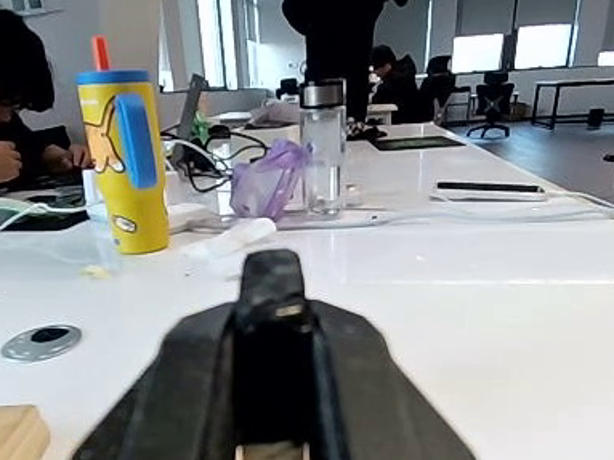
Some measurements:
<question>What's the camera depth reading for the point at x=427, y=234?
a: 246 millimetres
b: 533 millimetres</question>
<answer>b: 533 millimetres</answer>
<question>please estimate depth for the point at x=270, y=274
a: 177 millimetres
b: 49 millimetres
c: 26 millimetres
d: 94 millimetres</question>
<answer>d: 94 millimetres</answer>
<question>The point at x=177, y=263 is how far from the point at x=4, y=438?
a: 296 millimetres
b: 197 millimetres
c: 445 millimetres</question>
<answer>a: 296 millimetres</answer>
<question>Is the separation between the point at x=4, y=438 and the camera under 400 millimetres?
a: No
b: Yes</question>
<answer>b: Yes</answer>
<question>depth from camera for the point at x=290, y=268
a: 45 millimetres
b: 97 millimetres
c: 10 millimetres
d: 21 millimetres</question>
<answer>b: 97 millimetres</answer>
